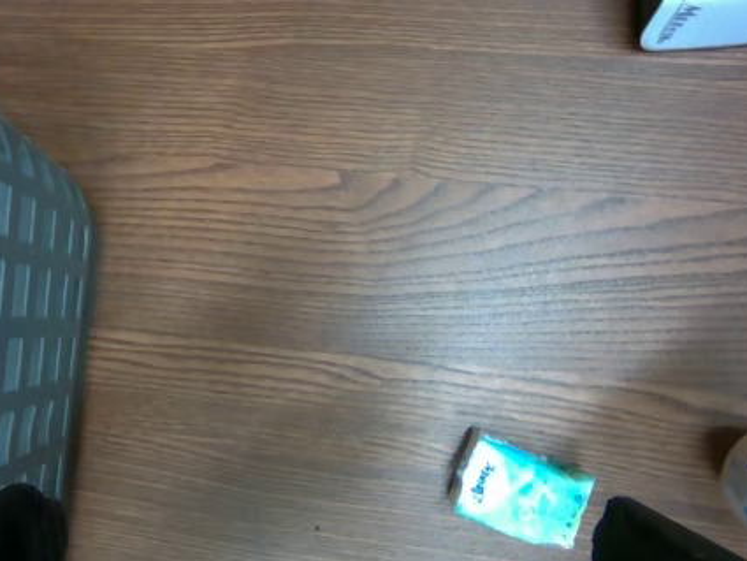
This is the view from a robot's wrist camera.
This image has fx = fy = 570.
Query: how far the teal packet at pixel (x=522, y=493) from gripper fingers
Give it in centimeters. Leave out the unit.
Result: 28.4
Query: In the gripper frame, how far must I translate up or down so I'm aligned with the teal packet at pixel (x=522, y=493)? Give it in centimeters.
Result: down: 17.3
